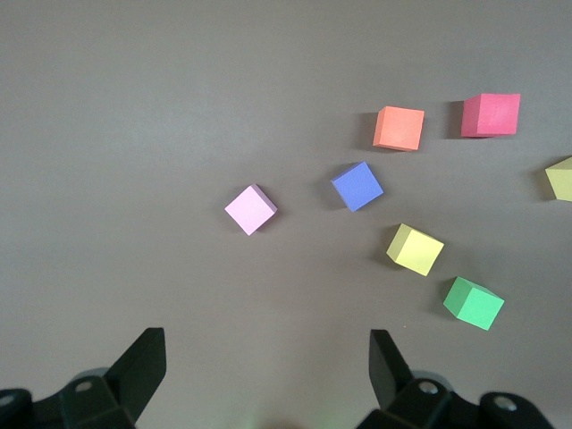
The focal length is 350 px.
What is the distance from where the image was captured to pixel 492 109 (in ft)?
1.767

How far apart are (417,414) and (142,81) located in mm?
673

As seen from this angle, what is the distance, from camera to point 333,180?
57.7 cm

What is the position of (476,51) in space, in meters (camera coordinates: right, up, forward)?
(0.319, 0.283, 0.582)

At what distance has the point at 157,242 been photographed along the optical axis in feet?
2.177

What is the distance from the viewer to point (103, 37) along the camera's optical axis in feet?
1.997

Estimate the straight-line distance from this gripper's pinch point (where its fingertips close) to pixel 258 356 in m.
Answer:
0.570

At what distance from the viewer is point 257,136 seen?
0.622 meters

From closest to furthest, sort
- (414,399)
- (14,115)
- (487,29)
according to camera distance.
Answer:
(414,399)
(487,29)
(14,115)

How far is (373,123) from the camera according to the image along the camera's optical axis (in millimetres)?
609

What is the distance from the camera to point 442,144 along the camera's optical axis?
609mm

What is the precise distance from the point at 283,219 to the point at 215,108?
9.20 inches

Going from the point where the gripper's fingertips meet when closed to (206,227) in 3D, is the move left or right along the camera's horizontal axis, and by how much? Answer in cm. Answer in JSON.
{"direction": "left", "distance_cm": 14.6}

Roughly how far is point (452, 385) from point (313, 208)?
17.65 inches

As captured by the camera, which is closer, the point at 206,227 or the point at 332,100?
the point at 332,100

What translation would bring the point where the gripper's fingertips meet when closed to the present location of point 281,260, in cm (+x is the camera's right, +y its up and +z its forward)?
(-0.3, -1.7, 49.2)

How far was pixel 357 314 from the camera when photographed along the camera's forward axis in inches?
26.20

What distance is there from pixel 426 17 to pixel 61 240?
2.572 ft

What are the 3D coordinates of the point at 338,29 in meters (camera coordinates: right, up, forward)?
(0.084, 0.322, 0.587)

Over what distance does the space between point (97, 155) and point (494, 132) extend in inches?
27.17

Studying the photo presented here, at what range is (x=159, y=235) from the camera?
2.168 ft

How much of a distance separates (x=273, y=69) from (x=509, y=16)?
1.324ft

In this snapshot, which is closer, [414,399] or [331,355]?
[414,399]

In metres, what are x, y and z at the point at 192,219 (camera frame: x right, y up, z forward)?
(-0.181, -0.002, 0.652)

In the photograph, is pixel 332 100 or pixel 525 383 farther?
pixel 525 383

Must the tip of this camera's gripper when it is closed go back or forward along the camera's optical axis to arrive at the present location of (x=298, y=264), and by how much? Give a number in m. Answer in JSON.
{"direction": "forward", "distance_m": 0.491}

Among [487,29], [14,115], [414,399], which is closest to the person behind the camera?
[414,399]
